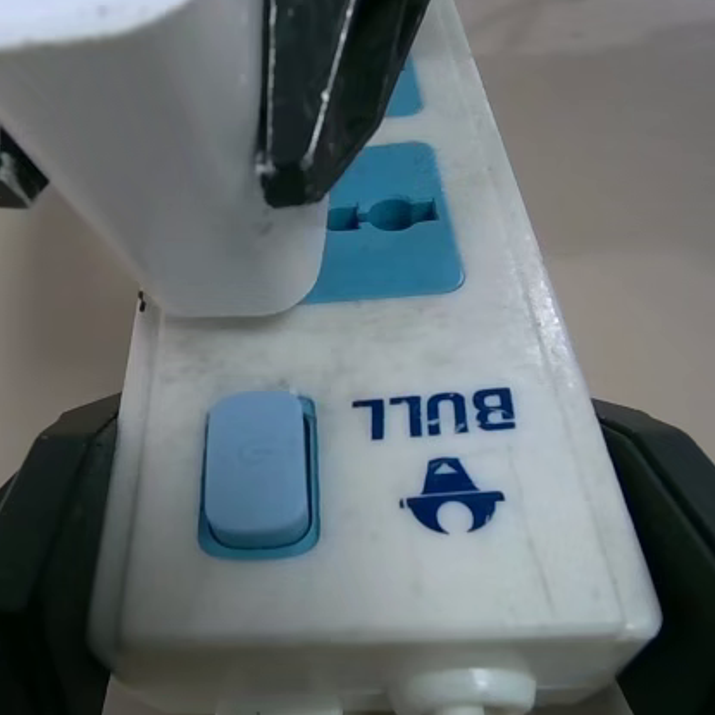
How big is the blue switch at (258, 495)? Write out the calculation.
Real size ≈ 1.9 cm
Endpoints: (258, 391), (258, 557)
Size in pixels = 557 − 391 = 166 px
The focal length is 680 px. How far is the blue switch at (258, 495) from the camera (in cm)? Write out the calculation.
Depth = focal length × real size ÷ size in pixels = 680 × 1.9 ÷ 166 = 7.8 cm
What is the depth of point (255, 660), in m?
0.070
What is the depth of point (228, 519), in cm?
7.2
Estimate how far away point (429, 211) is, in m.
0.101
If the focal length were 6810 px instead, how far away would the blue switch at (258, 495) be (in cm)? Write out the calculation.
Depth = focal length × real size ÷ size in pixels = 6810 × 1.9 ÷ 166 = 77.9 cm
